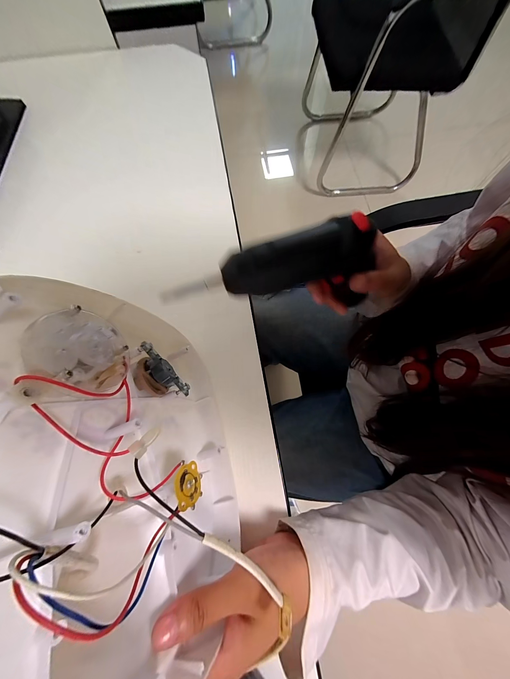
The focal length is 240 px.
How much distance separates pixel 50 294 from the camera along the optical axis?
150mm

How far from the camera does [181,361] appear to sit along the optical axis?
0.802ft

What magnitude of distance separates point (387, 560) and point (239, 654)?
4.95 inches

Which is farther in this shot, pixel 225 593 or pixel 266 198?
pixel 266 198

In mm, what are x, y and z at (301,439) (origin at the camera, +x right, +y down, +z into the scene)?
(83, 179, 434)

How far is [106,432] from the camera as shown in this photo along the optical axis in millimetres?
162

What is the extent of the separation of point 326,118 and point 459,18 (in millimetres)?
654

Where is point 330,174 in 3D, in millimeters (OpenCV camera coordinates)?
(431, -940, 1374)

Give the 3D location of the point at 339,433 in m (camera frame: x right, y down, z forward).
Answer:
(0.144, 0.161, 0.412)

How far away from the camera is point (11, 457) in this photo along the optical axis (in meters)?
0.118

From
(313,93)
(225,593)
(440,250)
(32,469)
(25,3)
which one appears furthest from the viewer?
(313,93)

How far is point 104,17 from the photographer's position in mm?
368

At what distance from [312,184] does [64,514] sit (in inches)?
75.40

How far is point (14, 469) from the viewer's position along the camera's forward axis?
117mm

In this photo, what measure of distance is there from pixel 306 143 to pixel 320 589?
1789 mm

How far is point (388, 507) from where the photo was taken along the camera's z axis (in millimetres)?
242

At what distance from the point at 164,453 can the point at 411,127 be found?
6.436ft

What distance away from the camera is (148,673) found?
0.410 feet

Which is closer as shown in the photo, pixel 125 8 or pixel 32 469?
pixel 32 469

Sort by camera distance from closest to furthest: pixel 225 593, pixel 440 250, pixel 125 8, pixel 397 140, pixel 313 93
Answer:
1. pixel 225 593
2. pixel 440 250
3. pixel 125 8
4. pixel 397 140
5. pixel 313 93

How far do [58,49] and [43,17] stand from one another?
33 millimetres

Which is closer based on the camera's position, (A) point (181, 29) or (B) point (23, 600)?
(B) point (23, 600)

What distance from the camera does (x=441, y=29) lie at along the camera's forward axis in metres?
0.760
